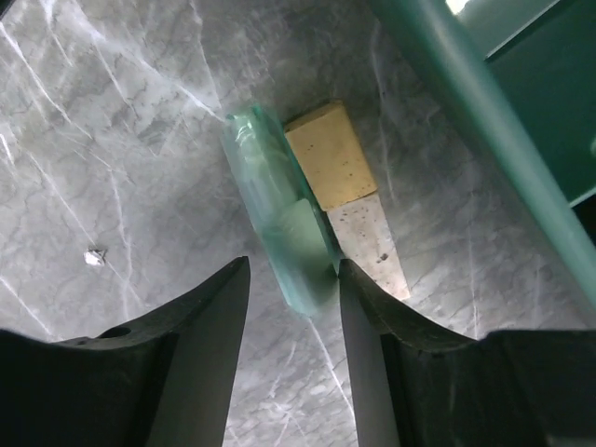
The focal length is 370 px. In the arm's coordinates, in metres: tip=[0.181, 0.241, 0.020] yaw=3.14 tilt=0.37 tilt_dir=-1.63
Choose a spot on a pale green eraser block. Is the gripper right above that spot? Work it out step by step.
Pale green eraser block: pixel (280, 223)
Where the gripper would land: (291, 267)
Offset right in the picture ~ -0.004 m
Offset up in the picture ~ 0.025 m
Picture right, in the arm's axes = (cos(yaw), sin(yaw)) = (cos(3.14), sin(3.14)) = (-1.000, 0.002)
Picture up, in the arm's axes = (-sin(yaw), cos(yaw)) = (-0.002, -1.000)
Move = offset right * picture right + offset up * picture up = -0.004 * (-1.000, 0.002) + 0.025 * (-0.002, -1.000) = (0.004, -0.025) m
New position = tip + move = (0.181, 0.241) + (0.004, -0.025) = (0.185, 0.216) m
Distance to move = sqrt(0.004**2 + (-0.025)**2) = 0.025 m
Lined up (within 0.02 m)? 0.025 >= 0.02, so no
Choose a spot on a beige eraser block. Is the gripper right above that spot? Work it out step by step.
Beige eraser block: pixel (330, 153)
Where the gripper would land: (291, 267)
Offset right in the picture ~ 0.014 m
Offset up in the picture ~ 0.048 m
Picture right, in the arm's axes = (cos(yaw), sin(yaw)) = (cos(3.14), sin(3.14)) = (-1.000, 0.002)
Picture up, in the arm's axes = (-sin(yaw), cos(yaw)) = (-0.002, -1.000)
Move = offset right * picture right + offset up * picture up = 0.014 * (-1.000, 0.002) + 0.048 * (-0.002, -1.000) = (-0.014, -0.048) m
New position = tip + move = (0.181, 0.241) + (-0.014, -0.048) = (0.167, 0.193) m
Distance to move = sqrt((-0.014)**2 + (-0.048)**2) = 0.050 m
Lined up (within 0.02 m)? 0.050 >= 0.02, so no
